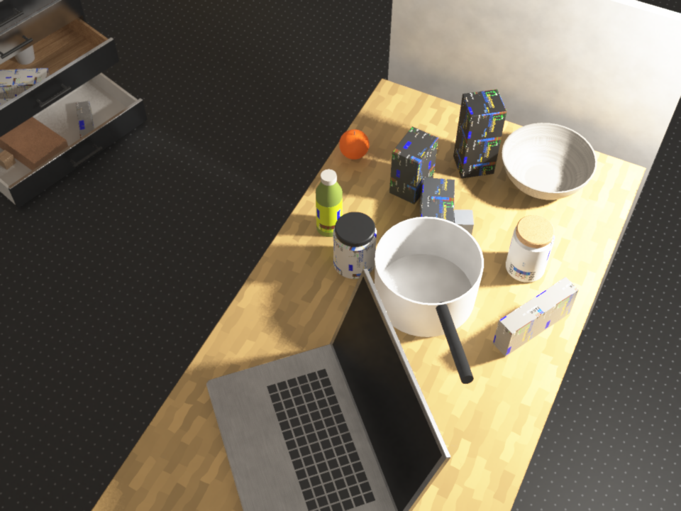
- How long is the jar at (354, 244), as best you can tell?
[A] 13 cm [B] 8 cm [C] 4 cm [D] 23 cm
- [A] 13 cm
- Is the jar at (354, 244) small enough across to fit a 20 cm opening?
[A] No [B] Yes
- [B] Yes
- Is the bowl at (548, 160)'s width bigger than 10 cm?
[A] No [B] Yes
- [B] Yes
